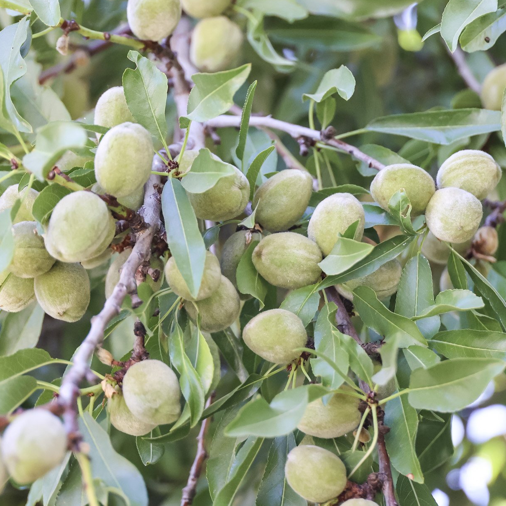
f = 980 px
(1) Work out which of the unripe almond seen at (124, 159) and the green almond fruit seen at (33, 445) is closer to the camera.
Solution: The green almond fruit
(2) the unripe almond seen at (124, 159) how wide
Write numbers in words.
Solution: One inch
(3) How far from the green almond fruit seen at (33, 445) is the unripe almond seen at (124, 159)? Write numbers in words.
Solution: Five inches
(4) Could you tell me the width of the green almond fruit seen at (33, 445)? Write numbers in words.
Solution: One inch
